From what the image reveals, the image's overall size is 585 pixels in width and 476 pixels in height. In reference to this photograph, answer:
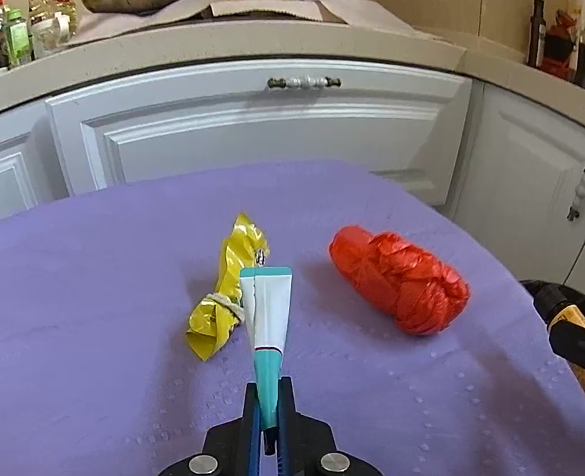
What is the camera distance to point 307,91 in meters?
0.554

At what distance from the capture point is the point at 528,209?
60.8cm

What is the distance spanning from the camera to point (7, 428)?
125 mm

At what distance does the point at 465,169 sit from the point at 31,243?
823 mm

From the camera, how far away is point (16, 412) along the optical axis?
0.135m

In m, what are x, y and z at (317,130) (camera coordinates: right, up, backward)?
(0.044, 0.186, -0.597)

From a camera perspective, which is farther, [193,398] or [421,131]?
[421,131]

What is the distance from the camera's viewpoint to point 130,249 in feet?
0.850

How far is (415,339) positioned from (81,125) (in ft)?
1.668

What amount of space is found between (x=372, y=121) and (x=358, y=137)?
41 millimetres

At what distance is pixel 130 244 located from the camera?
0.265 meters

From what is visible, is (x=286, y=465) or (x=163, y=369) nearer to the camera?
(x=286, y=465)

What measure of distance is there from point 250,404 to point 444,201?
0.811 meters

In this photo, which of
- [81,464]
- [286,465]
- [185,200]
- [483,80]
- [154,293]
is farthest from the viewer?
[483,80]

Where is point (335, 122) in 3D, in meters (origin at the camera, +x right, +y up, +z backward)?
(0.075, 0.203, -0.600)

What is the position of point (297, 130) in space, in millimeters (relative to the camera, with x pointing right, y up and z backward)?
(10, 181, -583)

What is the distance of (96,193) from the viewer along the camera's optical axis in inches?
13.09

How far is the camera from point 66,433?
0.131 meters

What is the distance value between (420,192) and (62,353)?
744 millimetres

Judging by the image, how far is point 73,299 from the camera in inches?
8.32

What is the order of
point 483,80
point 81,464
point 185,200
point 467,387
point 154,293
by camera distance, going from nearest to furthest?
point 81,464 < point 467,387 < point 154,293 < point 185,200 < point 483,80

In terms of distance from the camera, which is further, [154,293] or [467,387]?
[154,293]

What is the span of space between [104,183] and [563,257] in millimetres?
811
